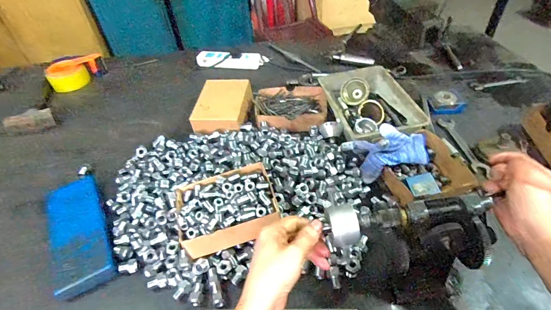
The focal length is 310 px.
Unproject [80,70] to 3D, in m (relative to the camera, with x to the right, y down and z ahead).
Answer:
(-0.640, -0.278, 1.018)

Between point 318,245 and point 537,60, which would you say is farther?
point 537,60

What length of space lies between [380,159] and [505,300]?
28.2 centimetres

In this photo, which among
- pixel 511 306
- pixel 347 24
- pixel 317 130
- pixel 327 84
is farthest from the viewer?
pixel 347 24

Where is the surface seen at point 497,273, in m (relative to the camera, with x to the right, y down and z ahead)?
(0.333, 0.178, 0.465)

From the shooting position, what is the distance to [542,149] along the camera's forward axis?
65.2 cm

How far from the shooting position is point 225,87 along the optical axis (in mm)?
794

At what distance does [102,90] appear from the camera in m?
1.021

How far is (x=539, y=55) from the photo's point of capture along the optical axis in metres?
1.311

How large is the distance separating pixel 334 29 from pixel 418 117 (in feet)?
5.356

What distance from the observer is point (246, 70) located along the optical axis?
99.6 cm

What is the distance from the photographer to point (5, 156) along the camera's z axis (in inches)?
28.88

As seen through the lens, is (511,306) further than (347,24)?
No

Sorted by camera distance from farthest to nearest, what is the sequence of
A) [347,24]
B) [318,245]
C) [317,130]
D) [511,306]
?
[347,24], [317,130], [511,306], [318,245]

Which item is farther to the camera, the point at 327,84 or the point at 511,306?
the point at 327,84

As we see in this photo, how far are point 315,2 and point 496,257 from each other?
6.195 ft

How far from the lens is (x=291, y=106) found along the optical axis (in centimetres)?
78.4

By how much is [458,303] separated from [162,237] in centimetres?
46.8

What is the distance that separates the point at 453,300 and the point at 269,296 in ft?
1.042

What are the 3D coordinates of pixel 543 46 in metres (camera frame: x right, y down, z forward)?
(1.111, -0.451, 1.290)

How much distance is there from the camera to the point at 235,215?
47.0 cm

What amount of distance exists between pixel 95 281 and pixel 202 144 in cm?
33.4

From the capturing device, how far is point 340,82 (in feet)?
2.628
